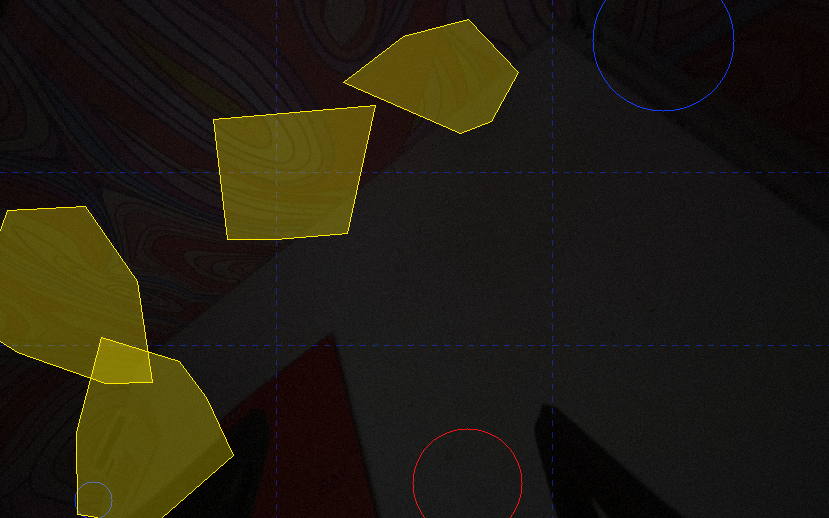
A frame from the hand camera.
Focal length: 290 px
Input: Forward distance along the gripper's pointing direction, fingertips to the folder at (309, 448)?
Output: about 0.17 meters
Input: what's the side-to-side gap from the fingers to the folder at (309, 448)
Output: left by 0.11 meters
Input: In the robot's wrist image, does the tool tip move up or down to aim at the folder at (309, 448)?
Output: down
